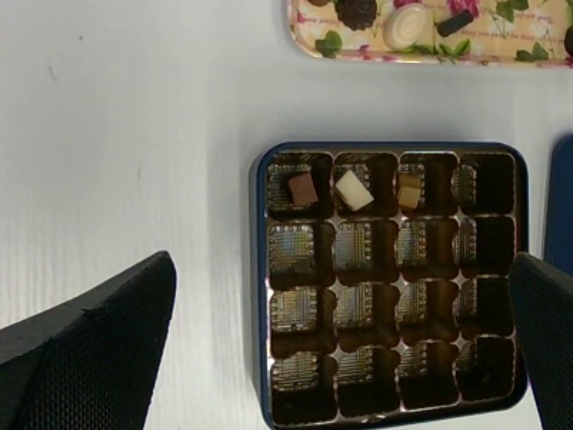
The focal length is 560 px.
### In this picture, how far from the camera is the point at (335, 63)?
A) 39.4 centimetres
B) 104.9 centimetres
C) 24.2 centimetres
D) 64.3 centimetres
A) 39.4 centimetres

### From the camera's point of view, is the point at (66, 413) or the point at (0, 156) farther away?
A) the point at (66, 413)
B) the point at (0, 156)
B) the point at (0, 156)

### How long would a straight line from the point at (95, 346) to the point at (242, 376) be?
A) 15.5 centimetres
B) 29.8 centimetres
B) 29.8 centimetres

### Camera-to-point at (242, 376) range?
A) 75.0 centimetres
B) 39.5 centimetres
B) 39.5 centimetres

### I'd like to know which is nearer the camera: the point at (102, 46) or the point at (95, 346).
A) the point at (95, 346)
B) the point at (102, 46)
A) the point at (95, 346)

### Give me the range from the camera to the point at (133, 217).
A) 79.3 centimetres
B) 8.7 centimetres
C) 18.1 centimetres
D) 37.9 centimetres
D) 37.9 centimetres

